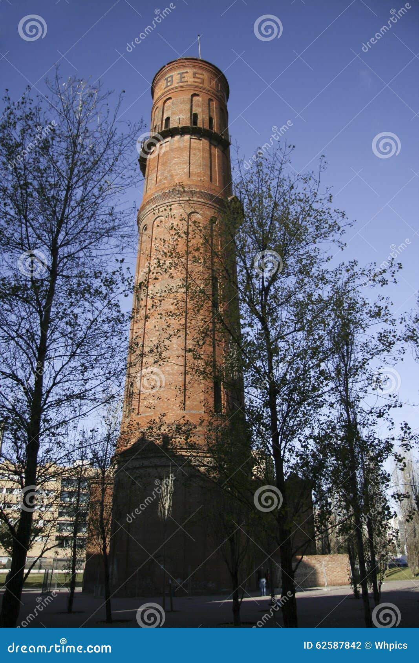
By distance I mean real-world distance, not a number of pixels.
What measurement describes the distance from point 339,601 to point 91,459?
53.5ft

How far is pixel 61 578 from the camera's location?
40625 mm

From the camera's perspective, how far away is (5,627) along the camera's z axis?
697cm

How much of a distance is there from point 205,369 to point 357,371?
11.1 feet

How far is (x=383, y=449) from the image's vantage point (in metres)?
10.0

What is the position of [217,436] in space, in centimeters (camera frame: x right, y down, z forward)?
(19, 244, 1083)

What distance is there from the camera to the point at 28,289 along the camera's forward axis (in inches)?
336

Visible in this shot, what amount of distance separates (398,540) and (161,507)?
33.5ft

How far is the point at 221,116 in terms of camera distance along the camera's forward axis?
3034 cm

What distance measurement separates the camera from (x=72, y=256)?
9375mm

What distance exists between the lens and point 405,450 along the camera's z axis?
10688 mm

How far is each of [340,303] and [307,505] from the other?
424 centimetres

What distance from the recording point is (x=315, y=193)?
11.3 meters

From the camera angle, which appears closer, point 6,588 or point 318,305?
point 6,588

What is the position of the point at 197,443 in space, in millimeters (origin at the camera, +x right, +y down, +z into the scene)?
(-511, 4704, 19641)

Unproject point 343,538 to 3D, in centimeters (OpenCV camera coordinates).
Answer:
(584, 899, 2036)

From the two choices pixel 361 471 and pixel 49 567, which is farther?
pixel 49 567

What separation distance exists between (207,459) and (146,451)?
316 centimetres

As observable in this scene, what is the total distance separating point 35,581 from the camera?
132 ft

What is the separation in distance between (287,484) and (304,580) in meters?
24.6

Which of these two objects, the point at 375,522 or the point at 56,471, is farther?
the point at 375,522

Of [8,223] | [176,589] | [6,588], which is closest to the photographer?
[6,588]

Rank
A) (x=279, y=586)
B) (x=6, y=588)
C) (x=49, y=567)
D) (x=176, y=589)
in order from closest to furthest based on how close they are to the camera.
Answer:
(x=6, y=588), (x=176, y=589), (x=279, y=586), (x=49, y=567)
